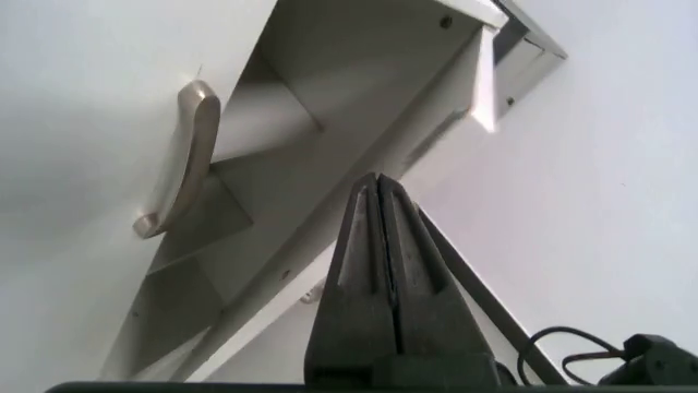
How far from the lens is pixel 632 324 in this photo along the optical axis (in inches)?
31.84

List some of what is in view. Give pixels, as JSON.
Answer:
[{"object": "metal handle", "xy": [179, 164]}]

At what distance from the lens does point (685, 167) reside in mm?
685
